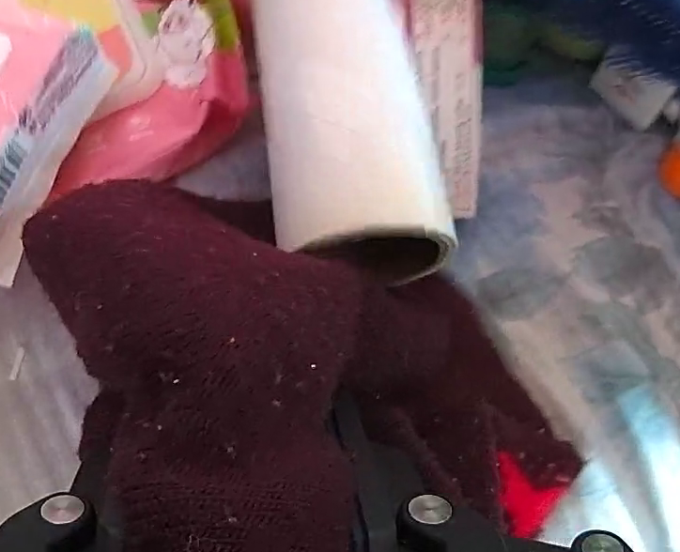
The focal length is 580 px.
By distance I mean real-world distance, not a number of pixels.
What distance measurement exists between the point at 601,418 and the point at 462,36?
5.25 inches

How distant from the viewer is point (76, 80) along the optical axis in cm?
13.6

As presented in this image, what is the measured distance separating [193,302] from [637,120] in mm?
240

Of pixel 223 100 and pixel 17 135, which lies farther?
pixel 223 100

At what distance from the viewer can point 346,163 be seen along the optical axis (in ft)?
0.433

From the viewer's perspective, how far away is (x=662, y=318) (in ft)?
0.651

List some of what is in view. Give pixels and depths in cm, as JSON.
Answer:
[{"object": "cardboard core", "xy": [345, 105], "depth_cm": 13.7}, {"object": "dark maroon knitted cloth", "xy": [251, 359], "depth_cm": 9.1}]

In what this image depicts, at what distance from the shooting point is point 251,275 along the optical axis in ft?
0.332

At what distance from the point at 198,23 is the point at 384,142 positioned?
0.283 feet

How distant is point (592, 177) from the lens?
0.228 metres

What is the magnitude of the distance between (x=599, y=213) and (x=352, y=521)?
0.599 ft

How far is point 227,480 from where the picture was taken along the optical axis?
0.080 metres

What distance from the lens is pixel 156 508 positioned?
0.076 meters

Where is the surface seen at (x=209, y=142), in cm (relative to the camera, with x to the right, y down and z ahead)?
(-4.0, -4.2, 17.6)

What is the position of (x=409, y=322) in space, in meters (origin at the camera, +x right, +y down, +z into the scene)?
(0.017, 0.012, 0.144)

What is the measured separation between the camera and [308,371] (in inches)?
3.77

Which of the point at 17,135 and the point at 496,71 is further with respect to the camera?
the point at 496,71

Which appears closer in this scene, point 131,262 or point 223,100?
point 131,262
